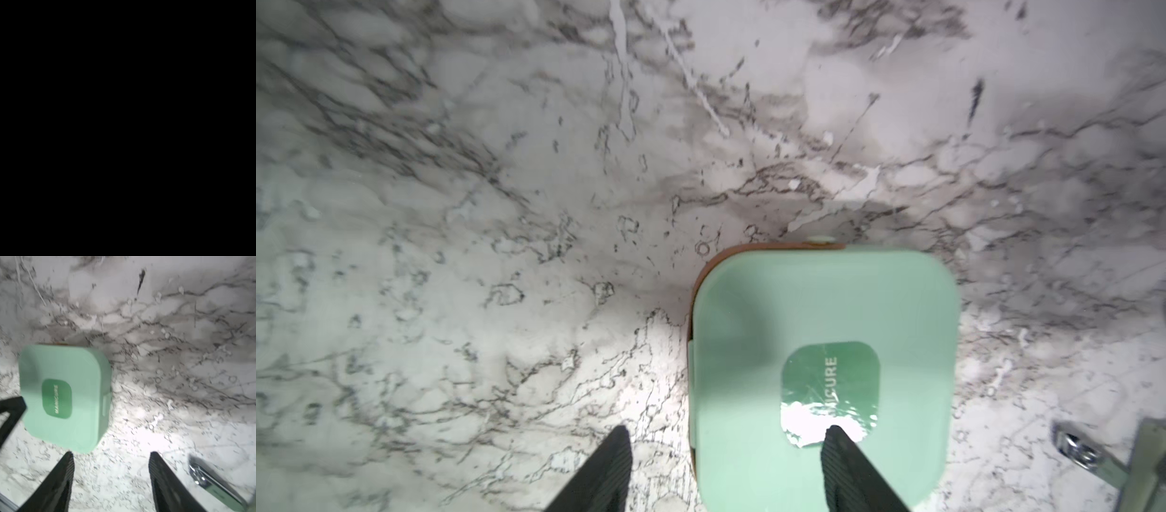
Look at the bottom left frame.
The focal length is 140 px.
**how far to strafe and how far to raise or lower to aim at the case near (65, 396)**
4.8 cm to the left / 1.1 cm up

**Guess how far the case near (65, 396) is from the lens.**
about 14.4 cm

